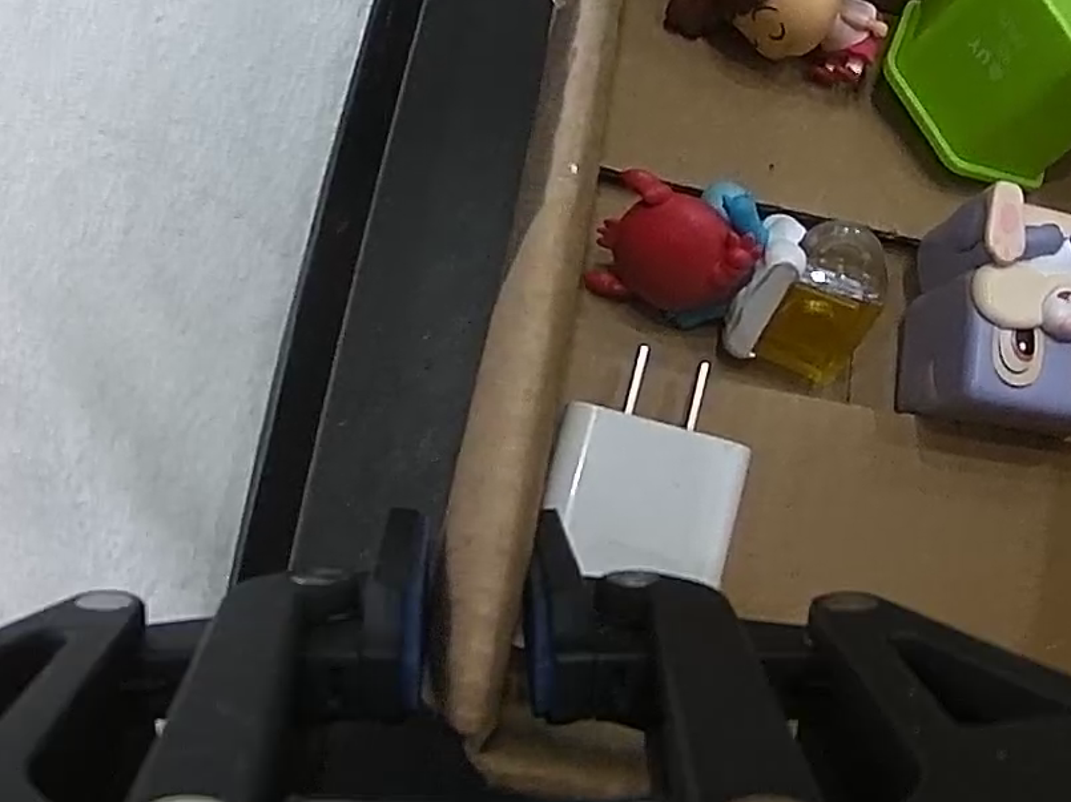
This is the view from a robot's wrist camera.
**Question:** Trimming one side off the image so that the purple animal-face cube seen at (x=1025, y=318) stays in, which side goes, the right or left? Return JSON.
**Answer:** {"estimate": "left"}

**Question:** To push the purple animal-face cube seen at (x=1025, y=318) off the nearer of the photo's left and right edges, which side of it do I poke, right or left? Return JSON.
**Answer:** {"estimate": "left"}

